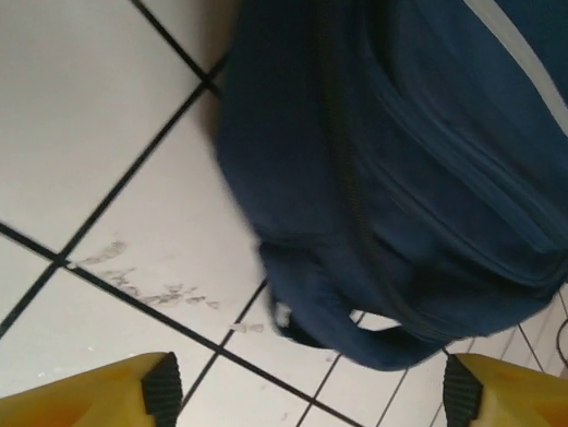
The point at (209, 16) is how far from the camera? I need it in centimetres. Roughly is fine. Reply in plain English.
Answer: The point at (209, 16) has a depth from the camera of 20 centimetres.
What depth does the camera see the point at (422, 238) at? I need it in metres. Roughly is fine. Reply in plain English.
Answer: Relative to the camera, the point at (422, 238) sits at a depth of 0.19 metres.
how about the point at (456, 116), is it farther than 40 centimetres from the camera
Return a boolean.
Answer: False
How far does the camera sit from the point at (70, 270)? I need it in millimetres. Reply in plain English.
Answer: The depth of the point at (70, 270) is 181 millimetres.
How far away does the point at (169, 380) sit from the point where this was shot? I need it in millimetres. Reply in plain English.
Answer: Relative to the camera, the point at (169, 380) sits at a depth of 89 millimetres.
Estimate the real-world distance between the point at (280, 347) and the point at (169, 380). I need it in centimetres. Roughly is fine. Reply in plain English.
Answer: The segment joining the point at (280, 347) and the point at (169, 380) has a length of 19 centimetres.
